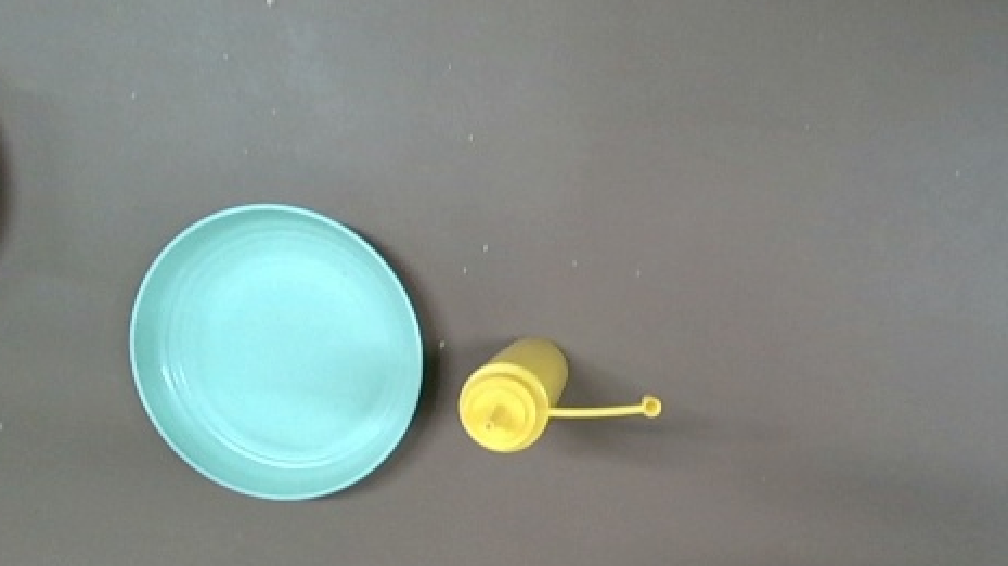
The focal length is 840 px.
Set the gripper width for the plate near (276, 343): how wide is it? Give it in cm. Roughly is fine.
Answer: 20 cm.
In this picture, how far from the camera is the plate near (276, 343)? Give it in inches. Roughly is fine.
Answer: 23 in.
